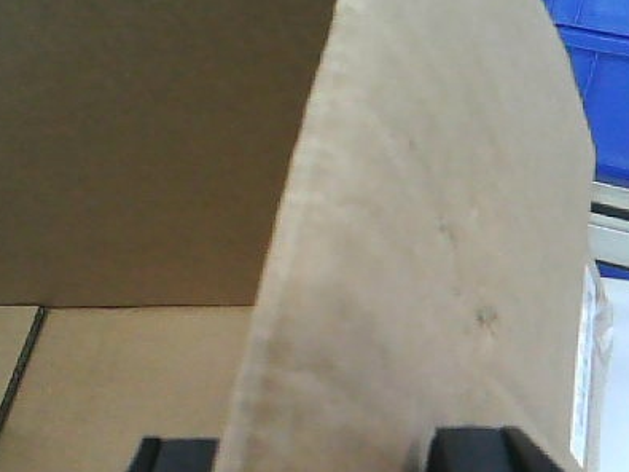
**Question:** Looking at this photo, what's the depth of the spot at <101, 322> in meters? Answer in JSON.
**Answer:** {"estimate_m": 0.395}

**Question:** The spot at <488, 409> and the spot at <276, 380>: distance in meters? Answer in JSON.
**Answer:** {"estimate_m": 0.068}

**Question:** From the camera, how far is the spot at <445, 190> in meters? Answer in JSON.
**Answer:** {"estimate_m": 0.120}

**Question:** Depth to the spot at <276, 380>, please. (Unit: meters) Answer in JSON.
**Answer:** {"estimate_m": 0.080}

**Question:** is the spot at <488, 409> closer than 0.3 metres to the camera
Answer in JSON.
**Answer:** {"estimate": true}

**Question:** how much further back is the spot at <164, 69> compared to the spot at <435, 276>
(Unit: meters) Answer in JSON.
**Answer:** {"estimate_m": 0.082}

